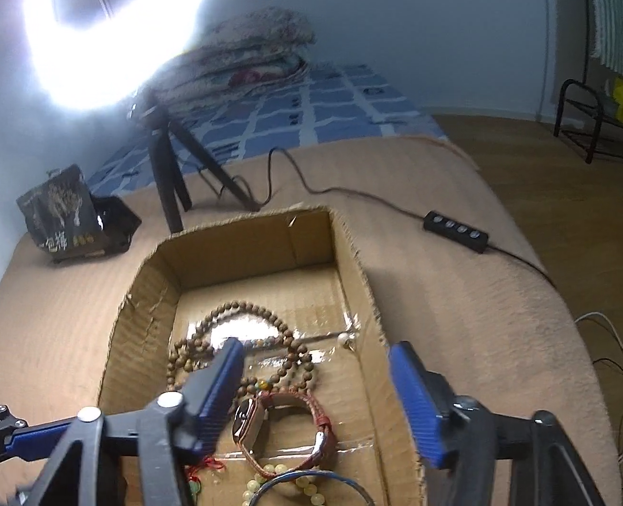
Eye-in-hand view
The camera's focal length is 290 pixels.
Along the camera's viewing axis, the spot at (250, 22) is 72 cm out.
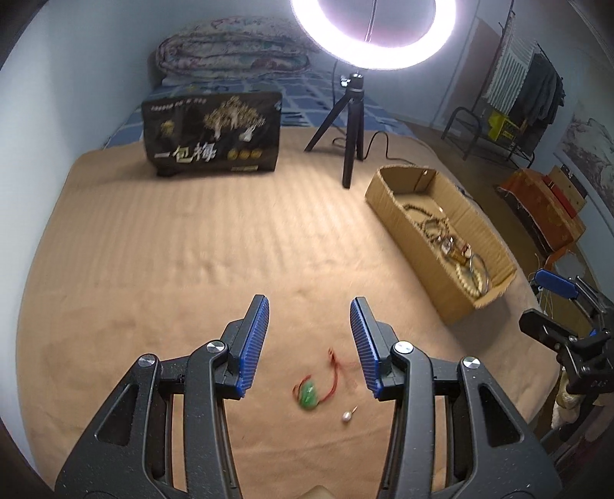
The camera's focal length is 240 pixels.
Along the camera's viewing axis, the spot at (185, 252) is 27 cm out.
